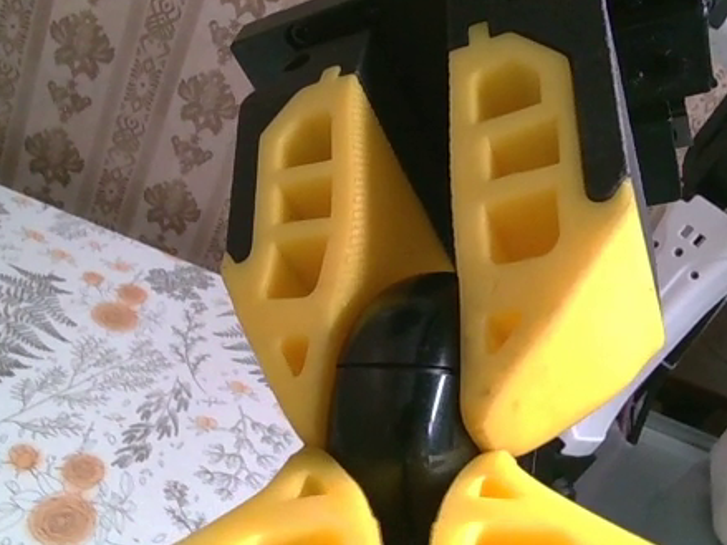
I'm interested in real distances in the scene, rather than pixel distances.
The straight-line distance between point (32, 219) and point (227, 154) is eight inches.
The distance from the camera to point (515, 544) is three inches.
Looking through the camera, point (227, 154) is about twenty-nine inches away.
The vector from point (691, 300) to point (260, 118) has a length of fourteen inches.
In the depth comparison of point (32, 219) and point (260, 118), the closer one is point (260, 118).
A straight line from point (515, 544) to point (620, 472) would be thirty inches long.
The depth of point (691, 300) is sixteen inches.
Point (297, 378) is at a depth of four inches.
